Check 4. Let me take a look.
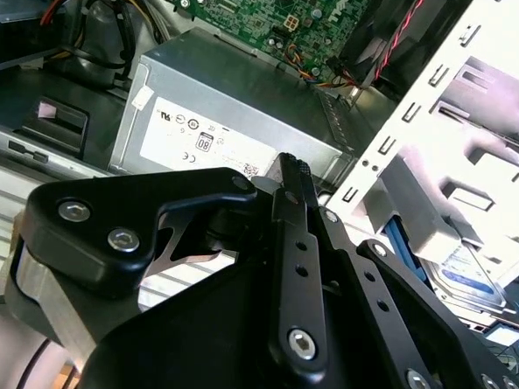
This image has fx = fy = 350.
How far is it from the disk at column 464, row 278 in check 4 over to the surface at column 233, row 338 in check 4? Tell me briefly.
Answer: Roughly 32.9 cm in a straight line.
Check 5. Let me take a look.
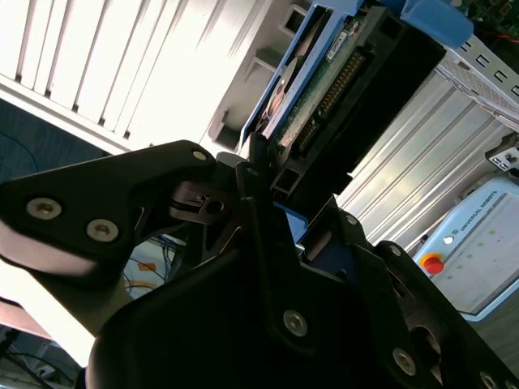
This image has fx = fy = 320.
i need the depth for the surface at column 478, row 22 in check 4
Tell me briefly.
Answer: 16.1 cm, roughly.
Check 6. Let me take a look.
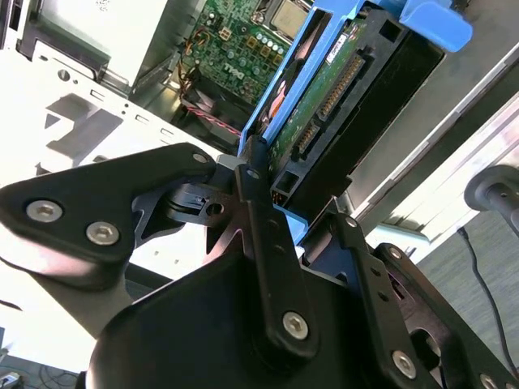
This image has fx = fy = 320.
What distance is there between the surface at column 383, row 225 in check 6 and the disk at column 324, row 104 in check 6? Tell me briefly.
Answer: About 43.2 cm, straight-line.
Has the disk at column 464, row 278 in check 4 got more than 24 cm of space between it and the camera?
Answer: yep
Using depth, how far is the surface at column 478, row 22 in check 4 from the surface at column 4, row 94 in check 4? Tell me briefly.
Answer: Best guess: 32.3 cm.
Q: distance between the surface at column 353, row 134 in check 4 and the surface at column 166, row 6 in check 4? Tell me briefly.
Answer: About 20.4 cm, straight-line.
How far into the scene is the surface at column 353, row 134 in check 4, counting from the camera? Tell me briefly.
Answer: Maybe 25.7 cm.
